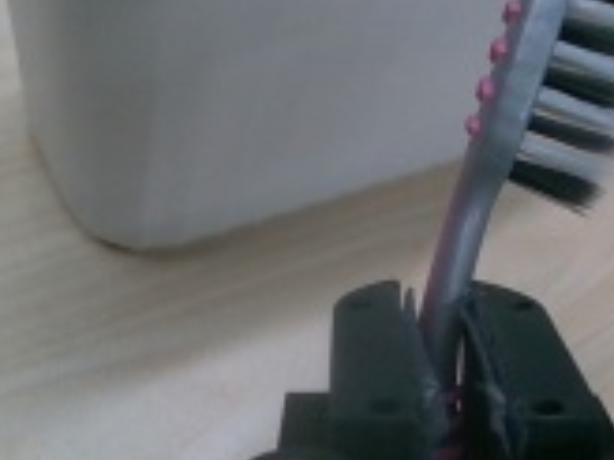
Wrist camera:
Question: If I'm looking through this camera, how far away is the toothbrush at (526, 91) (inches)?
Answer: 3.6 inches

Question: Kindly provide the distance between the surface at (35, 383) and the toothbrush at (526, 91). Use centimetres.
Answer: 14.7 centimetres

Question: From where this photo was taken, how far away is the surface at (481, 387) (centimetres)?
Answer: 8.7 centimetres

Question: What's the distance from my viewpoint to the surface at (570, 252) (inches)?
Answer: 10.0 inches

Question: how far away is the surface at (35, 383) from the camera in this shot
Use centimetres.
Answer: 19.6 centimetres

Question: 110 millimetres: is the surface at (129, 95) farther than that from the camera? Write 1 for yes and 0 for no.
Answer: 1

